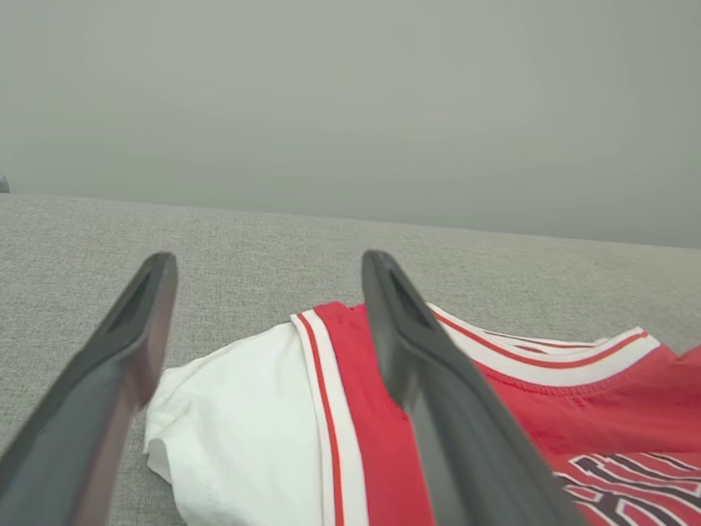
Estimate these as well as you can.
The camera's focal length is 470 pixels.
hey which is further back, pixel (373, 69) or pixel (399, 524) pixel (373, 69)
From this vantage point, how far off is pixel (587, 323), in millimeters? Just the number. 380
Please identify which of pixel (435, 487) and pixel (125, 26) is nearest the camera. pixel (435, 487)
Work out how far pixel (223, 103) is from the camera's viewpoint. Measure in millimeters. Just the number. 568
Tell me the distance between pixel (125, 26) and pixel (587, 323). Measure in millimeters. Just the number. 546
